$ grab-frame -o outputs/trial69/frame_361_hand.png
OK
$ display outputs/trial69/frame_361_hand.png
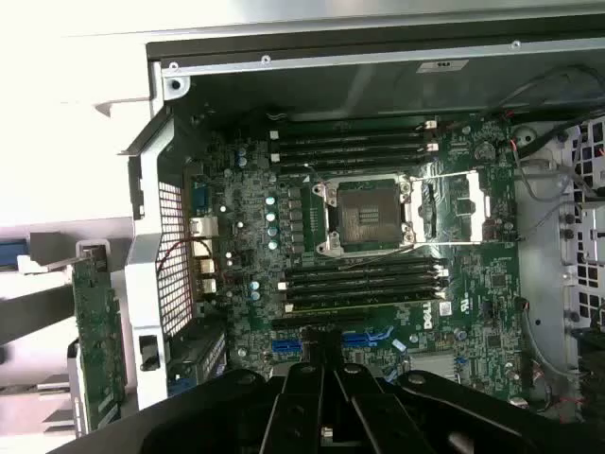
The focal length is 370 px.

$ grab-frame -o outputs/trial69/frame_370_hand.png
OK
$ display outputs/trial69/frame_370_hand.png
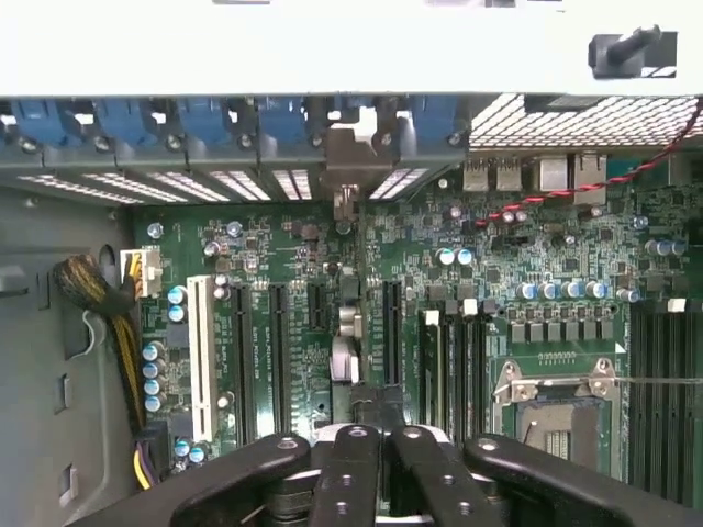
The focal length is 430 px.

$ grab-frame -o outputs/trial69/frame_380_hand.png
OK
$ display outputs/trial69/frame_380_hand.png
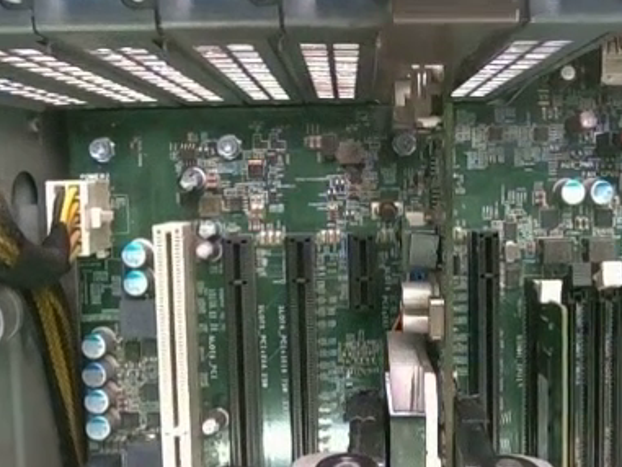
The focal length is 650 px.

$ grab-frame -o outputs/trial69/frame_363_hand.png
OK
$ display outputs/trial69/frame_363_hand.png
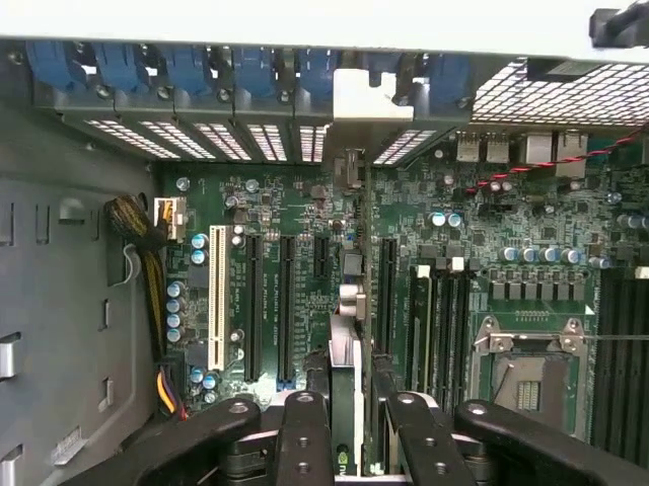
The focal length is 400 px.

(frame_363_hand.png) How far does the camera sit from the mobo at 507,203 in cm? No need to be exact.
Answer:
25
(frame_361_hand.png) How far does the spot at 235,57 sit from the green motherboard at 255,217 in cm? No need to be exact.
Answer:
17
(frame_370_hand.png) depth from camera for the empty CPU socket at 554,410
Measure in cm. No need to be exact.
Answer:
24
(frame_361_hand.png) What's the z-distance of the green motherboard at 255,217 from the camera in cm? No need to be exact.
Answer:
35
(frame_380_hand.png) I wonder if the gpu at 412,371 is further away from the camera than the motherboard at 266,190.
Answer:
No
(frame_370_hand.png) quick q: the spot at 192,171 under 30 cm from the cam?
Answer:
Yes
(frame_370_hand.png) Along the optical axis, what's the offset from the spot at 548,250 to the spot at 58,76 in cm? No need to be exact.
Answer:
-16
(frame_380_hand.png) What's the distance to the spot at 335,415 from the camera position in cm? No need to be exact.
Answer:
22
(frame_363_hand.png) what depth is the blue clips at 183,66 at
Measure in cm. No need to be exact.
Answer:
12
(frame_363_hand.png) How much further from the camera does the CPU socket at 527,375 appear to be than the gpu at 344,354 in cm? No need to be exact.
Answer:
11
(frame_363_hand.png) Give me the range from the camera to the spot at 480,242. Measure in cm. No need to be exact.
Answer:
25
